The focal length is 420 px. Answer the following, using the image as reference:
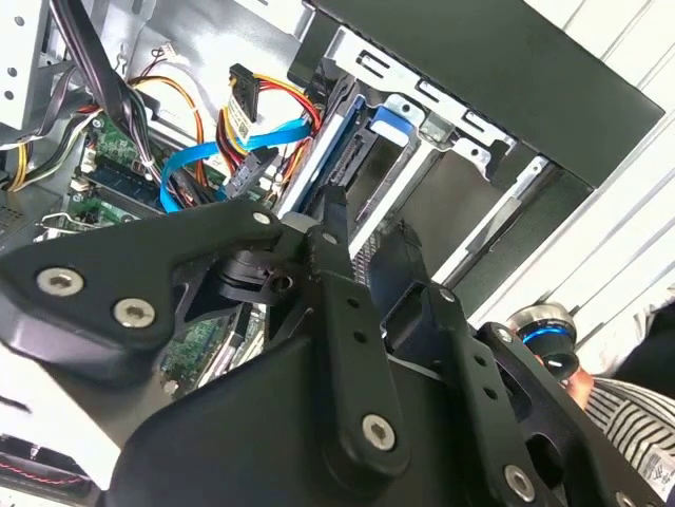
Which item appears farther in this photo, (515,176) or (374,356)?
(515,176)

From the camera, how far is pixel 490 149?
175 millimetres

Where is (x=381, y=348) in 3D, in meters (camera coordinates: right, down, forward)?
(0.009, 0.019, 0.081)

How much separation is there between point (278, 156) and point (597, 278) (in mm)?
326

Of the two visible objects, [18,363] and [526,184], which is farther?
[526,184]

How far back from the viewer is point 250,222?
104 mm

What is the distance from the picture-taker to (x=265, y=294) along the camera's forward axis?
0.106 metres

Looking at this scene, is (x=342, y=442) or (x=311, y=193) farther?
(x=311, y=193)

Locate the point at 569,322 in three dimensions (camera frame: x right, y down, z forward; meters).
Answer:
(0.234, 0.071, 0.416)

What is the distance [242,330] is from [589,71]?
0.290m

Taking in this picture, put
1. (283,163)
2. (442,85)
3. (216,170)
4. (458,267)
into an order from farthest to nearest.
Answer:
(283,163), (216,170), (458,267), (442,85)

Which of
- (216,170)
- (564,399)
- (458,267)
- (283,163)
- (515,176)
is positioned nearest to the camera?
(564,399)

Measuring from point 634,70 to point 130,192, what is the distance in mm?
397

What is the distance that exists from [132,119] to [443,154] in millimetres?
217

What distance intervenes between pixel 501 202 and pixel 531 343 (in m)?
0.280

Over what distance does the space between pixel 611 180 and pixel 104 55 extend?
38.1 centimetres

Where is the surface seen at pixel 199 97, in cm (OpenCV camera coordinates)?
(-10.4, -11.8, 31.9)

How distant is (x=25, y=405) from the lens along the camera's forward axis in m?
0.065

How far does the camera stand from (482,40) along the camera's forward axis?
14.3 cm

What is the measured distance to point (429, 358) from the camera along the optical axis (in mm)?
105

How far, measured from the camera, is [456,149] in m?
0.178

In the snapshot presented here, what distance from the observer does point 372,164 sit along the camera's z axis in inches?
7.41

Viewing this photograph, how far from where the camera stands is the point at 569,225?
37.7 cm
